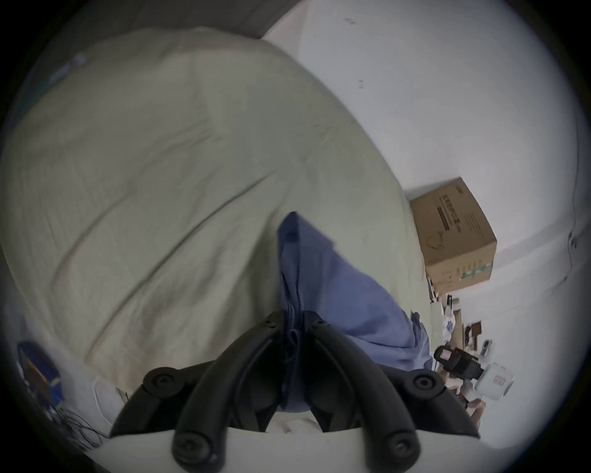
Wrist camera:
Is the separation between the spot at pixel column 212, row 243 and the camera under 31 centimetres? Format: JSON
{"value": true}
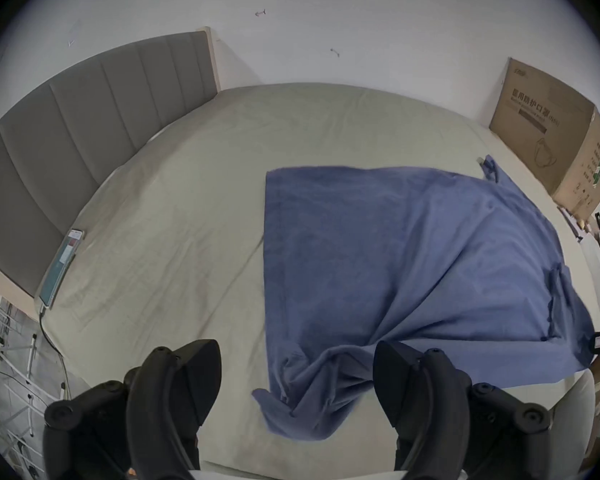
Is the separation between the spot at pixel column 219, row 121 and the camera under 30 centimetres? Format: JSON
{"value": false}
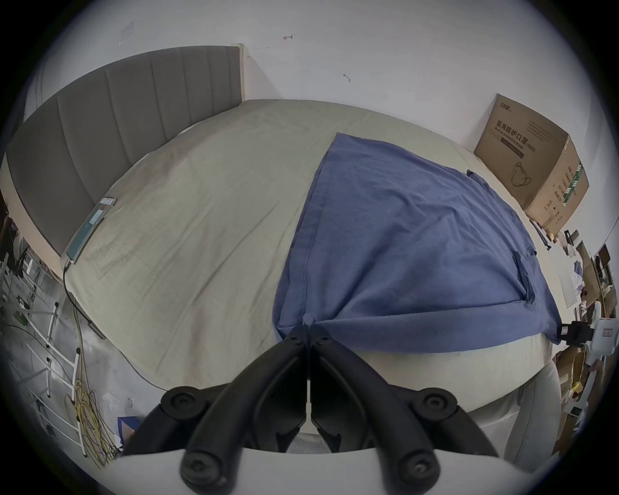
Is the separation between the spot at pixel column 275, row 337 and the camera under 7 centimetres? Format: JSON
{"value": false}
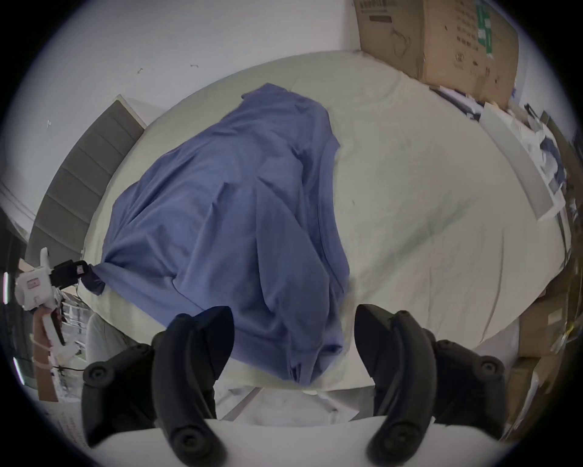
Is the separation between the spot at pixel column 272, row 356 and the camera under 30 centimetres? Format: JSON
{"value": true}
